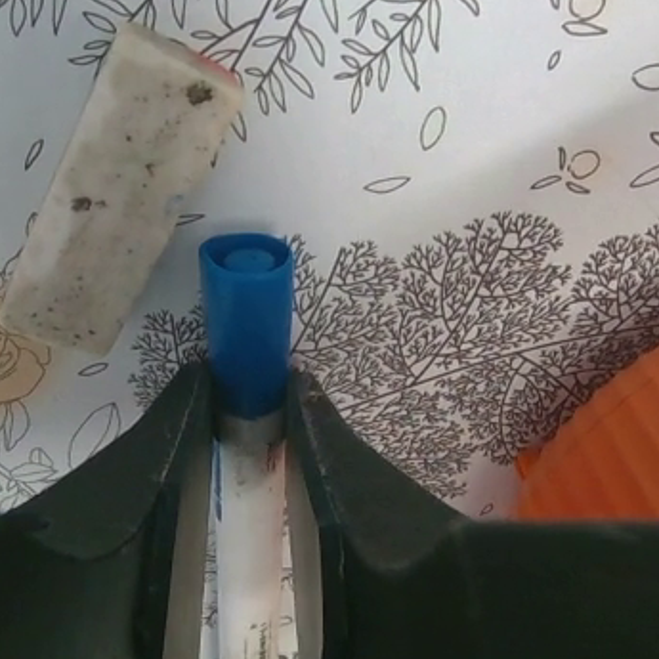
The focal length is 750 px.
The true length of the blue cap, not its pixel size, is 0.034 m.
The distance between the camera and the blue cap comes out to 0.129 m.
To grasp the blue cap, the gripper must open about 0.015 m.
